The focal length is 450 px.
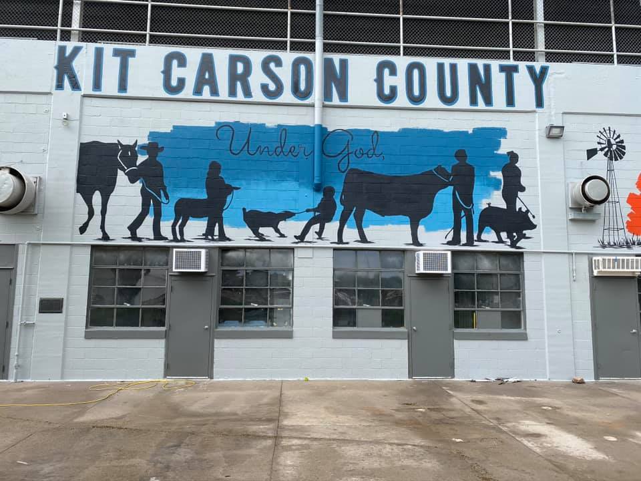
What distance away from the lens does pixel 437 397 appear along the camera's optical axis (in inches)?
302

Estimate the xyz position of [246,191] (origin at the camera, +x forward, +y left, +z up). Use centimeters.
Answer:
(917, 152, 101)

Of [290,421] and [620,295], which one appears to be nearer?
[290,421]

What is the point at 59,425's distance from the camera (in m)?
6.06

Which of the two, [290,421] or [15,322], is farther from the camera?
[15,322]

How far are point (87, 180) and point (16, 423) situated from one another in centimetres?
473

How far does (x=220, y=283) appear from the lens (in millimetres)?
9023

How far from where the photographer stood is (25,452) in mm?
5105

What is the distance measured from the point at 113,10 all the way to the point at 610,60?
11125 millimetres

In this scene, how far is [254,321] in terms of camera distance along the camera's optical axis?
9039 millimetres

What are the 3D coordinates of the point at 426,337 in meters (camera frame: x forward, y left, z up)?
(9.05, -2.16, -1.96)

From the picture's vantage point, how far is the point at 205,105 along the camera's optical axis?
9328 millimetres

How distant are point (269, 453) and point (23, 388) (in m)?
5.68

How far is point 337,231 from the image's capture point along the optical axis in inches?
361

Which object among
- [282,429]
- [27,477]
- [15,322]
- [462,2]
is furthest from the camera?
[462,2]

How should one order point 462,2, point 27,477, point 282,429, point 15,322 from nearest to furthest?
point 27,477 → point 282,429 → point 15,322 → point 462,2

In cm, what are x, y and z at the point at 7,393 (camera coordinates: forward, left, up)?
(775, 543, -265)

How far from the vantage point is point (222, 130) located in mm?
9297

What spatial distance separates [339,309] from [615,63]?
8322 millimetres

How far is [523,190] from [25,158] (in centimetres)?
1034

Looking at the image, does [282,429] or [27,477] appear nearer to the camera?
[27,477]

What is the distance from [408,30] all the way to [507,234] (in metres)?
5.01

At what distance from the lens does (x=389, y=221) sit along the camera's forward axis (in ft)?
30.5
